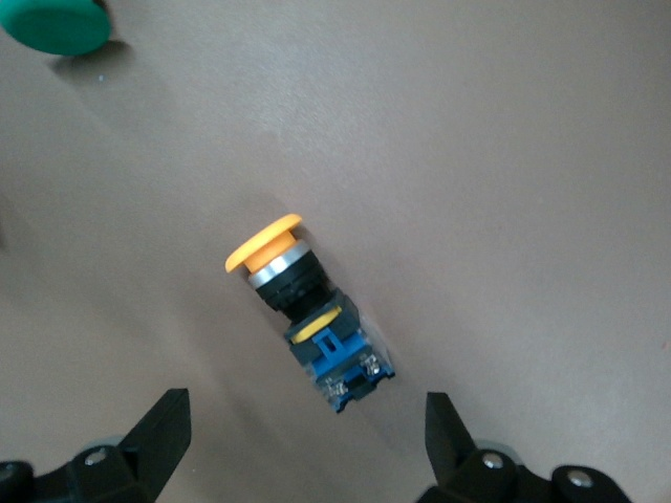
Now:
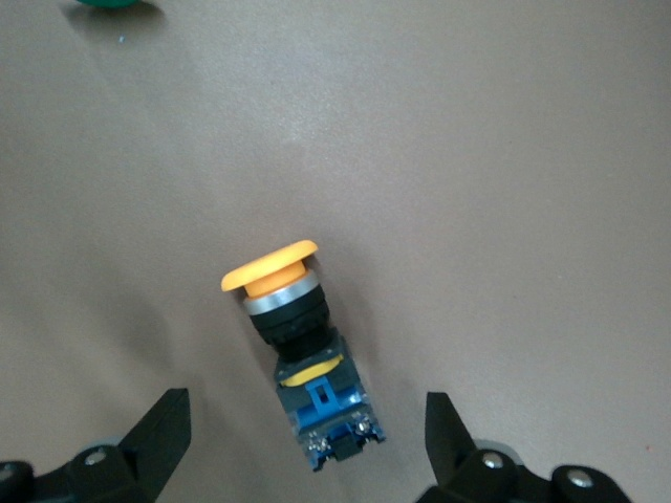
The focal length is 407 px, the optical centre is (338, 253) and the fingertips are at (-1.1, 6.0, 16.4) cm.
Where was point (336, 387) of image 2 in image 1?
[340, 335]
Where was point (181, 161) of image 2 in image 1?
[174, 171]
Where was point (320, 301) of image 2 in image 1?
[313, 263]
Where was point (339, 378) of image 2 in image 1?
[340, 327]
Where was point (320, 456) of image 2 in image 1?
[342, 400]
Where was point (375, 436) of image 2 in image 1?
[386, 373]
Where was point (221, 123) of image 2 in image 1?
[200, 129]
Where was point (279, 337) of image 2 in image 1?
[282, 302]
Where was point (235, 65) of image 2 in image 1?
[200, 76]
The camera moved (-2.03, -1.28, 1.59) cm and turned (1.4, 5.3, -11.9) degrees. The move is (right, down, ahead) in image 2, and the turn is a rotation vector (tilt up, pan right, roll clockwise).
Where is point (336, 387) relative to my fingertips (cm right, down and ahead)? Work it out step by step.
In image 1: (340, 335)
Lens distortion: small
With the camera's turn undone = (340, 335) rotated by (-1.4, -5.3, 11.9) degrees = (284, 341)
Parallax in x = 284 - 336 = -52 px
Pixels from centre = 284 - 338 = -54 px
Depth = (focal length * move right - pixels from centre * move ahead) / parallax = (407 * (-2.03) - (-54) * 1.59) / (-52) = (-826.21 - (-85.86)) / (-52) = -740.35 / (-52) = 14.2 cm
Right of the camera = (x - centre x) * depth / focal length = (336 - 338) * 14.2 / 407 = -0.1 cm
Down from the camera = (y - centre y) * depth / focal length = (387 - 253) * 14.2 / 407 = 4.7 cm
Offset = (right, down, depth) - fingertips = (-0.1, 4.7, 14.2) - (-1.1, 6.0, 16.4) = (1.0, -1.3, -2.2) cm
Would closing now pinch that exact spot? maybe
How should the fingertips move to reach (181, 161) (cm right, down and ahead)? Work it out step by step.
In image 1: (174, 171)
Lens distortion: small
With the camera's turn undone = (174, 171) rotated by (-1.4, -5.3, 11.9) degrees = (150, 141)
Parallax in x = 150 - 181 = -31 px
Pixels from centre = 150 - 338 = -188 px
Depth = (focal length * move right - pixels from centre * move ahead) / parallax = (407 * (-2.03) - (-188) * 1.59) / (-31) = (-826.21 - (-298.92)) / (-31) = -527.29 / (-31) = 17.0 cm
Right of the camera = (x - centre x) * depth / focal length = (181 - 338) * 17.0 / 407 = -6.6 cm
Down from the camera = (y - centre y) * depth / focal length = (161 - 253) * 17.0 / 407 = -3.8 cm
Offset = (right, down, depth) - fingertips = (-6.6, -3.8, 17.0) - (-1.1, 6.0, 16.4) = (-5.5, -9.8, 0.6) cm
Would closing now pinch that exact spot? no
